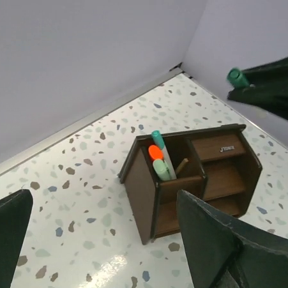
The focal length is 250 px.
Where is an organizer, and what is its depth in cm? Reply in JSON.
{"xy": [196, 179], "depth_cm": 36.0}
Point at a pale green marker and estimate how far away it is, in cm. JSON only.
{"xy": [162, 169], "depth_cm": 32.9}
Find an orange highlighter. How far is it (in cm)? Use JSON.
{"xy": [155, 151], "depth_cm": 35.2}
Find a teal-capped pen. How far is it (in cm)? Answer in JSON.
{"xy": [157, 137], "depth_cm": 35.6}
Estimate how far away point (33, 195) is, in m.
0.444
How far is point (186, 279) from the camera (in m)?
0.402
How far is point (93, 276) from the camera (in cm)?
38.4
